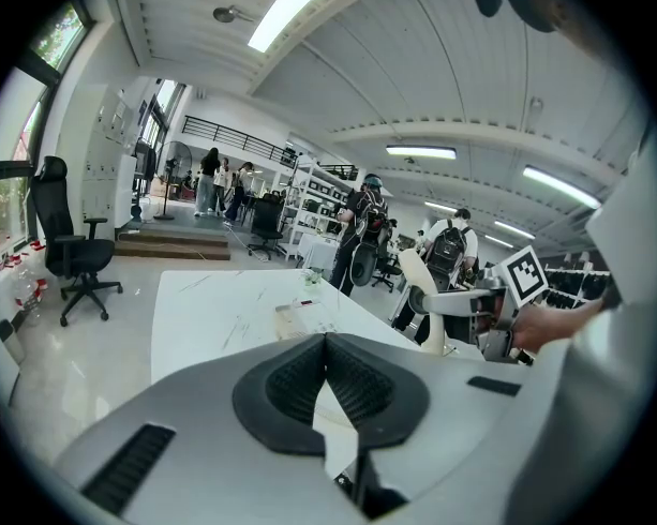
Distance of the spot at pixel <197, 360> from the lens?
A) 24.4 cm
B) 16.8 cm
A)
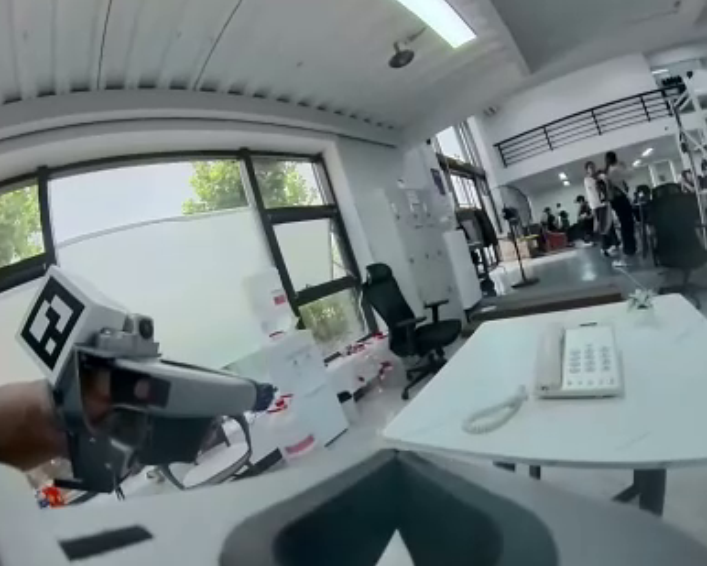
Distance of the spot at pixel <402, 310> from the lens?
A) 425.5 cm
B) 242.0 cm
B)
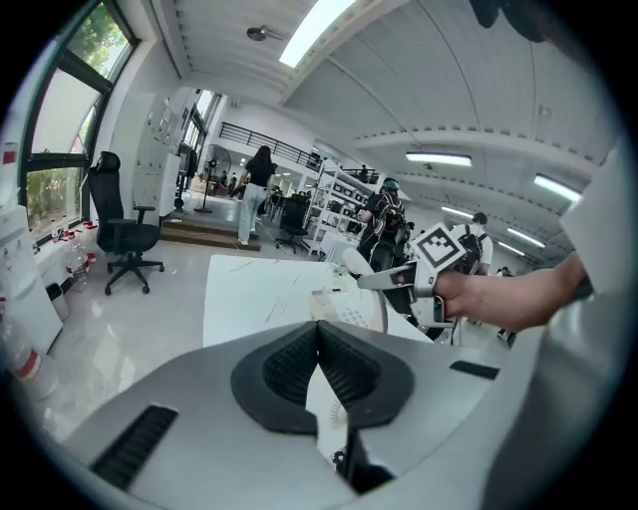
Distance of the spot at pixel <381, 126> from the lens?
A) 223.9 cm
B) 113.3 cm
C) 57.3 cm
A)
